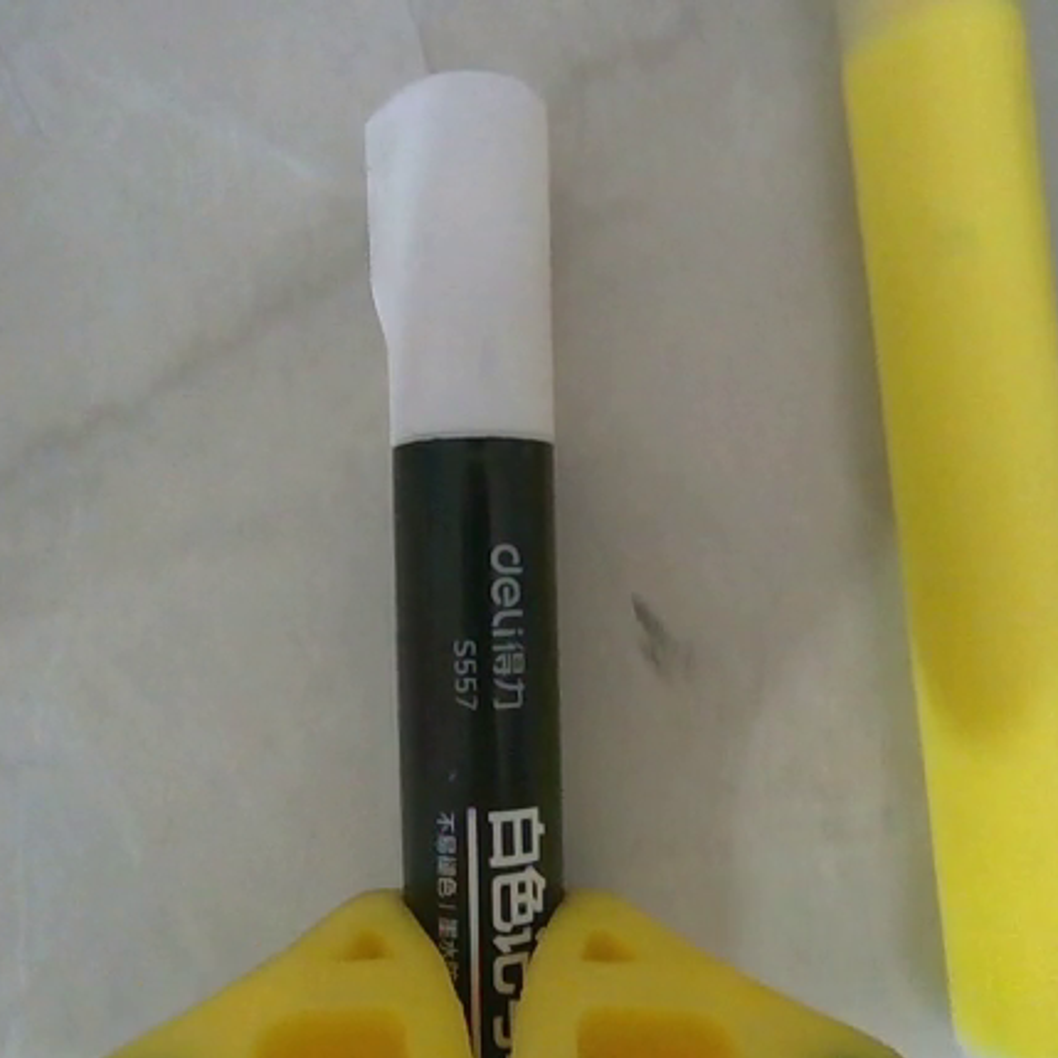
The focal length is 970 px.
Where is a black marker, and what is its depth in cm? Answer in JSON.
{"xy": [457, 146], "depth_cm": 8.3}
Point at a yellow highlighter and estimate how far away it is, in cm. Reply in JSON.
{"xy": [955, 233], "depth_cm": 8.2}
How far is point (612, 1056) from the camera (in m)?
0.070
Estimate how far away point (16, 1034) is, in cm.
10.3
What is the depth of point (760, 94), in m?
0.094
